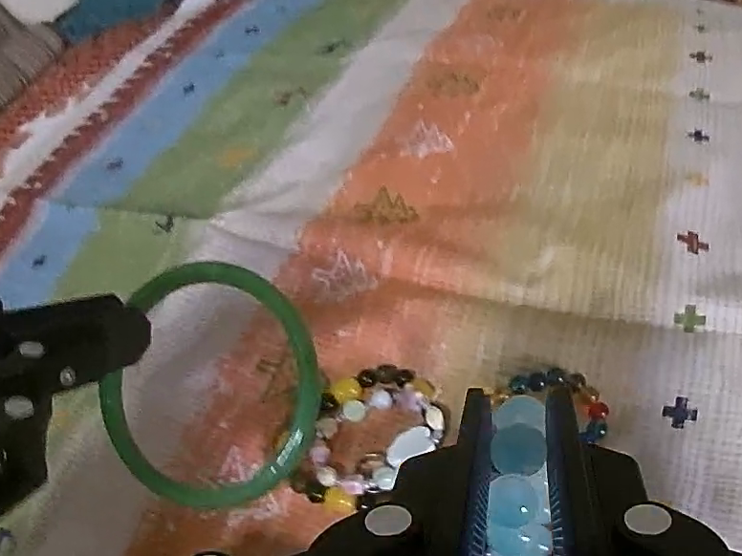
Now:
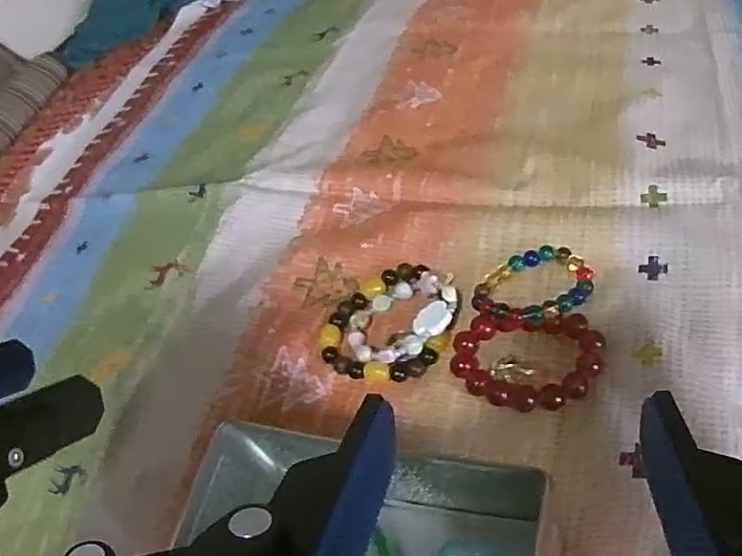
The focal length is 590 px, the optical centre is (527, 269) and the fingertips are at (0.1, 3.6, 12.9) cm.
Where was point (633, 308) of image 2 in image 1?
[650, 461]
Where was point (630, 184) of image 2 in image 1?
[664, 298]
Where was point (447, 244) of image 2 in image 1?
[438, 345]
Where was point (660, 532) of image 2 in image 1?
out of view
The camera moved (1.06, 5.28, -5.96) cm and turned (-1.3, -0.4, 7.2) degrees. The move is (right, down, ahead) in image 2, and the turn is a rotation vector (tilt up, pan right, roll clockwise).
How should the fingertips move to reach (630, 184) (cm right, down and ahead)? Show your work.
Match in image 1: (664, 298)
Lens distortion: small
Corrected for the turn = (664, 298) rotated by (1.3, 0.4, -7.2) degrees = (670, 267)
Parallax in y = 267 - 184 = 83 px
Pixels from centre = 267 - 269 = -2 px
Depth = (focal length · move down - pixels from centre · move ahead) / parallax = (590 · 5.28 - (-2) · (-5.96)) / 83 = (3115.2 - 11.92) / 83 = 3103.28 / 83 = 37.4 cm
Right of the camera ≈ 6.7 cm
Down from the camera ≈ -5.5 cm
From the fingertips = (right, down, depth) - fingertips = (6.7, -5.5, 37.4) - (0.1, 3.6, 12.9) = (6.6, -9.1, 24.5) cm
If I closed now, would that point be between the fingertips? no
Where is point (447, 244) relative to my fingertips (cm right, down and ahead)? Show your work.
Match in image 1: (438, 345)
Lens distortion: small
Corrected for the turn = (438, 345) rotated by (1.3, 0.4, -7.2) degrees = (452, 342)
Parallax in y = 342 - 244 = 98 px
Pixels from centre = 342 - 269 = 73 px
Depth = (focal length · move down - pixels from centre · move ahead) / parallax = (590 · 5.28 - 73 · (-5.96)) / 98 = (3115.2 - (-435.08)) / 98 = 3550.28 / 98 = 36.2 cm
Right of the camera = (x - centre x) · depth / focal length = (447 - 527) · 36.2 / 590 = -4.9 cm
Down from the camera = (y - centre y) · depth / focal length = (244 - 269) · 36.2 / 590 = -1.5 cm
From the fingertips = (right, down, depth) - fingertips = (-4.9, -1.5, 36.2) - (0.1, 3.6, 12.9) = (-5.0, -5.1, 23.3) cm
If I closed now, would that point be between the fingertips? no
